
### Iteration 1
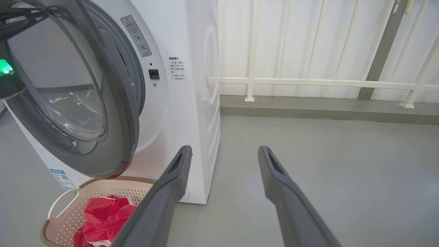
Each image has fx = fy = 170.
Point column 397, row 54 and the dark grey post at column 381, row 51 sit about 6 inches from each other.
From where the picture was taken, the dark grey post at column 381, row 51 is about 45 inches away.
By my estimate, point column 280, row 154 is 35 inches from the camera.
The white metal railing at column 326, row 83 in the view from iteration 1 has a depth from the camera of 48 inches.
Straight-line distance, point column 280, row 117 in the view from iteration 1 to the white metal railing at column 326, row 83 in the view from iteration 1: 17 inches.

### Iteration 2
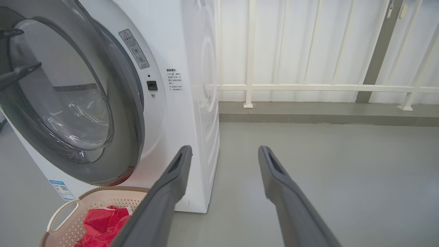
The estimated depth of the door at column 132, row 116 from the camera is 12 inches.
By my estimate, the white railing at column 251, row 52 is 46 inches from the camera.
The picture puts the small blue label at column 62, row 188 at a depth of 25 inches.
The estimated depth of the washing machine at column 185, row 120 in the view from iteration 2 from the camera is 16 inches.
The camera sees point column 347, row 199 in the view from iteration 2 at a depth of 26 inches.
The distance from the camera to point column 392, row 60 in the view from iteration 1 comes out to 46 inches.
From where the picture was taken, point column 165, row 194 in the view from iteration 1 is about 3 inches away.
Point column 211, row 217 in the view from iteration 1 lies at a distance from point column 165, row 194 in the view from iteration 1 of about 23 inches.
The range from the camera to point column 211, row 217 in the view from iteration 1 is 23 inches.
